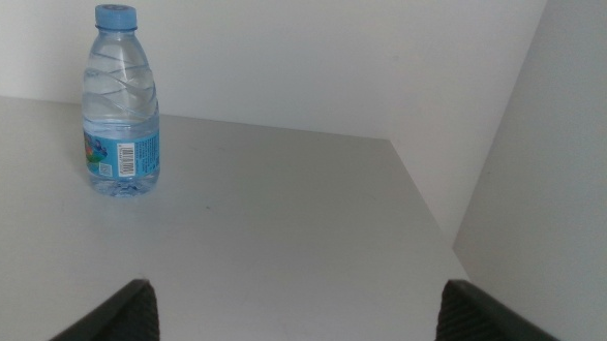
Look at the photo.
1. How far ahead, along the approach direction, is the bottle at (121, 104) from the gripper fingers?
About 0.301 meters
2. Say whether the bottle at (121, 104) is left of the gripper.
Yes
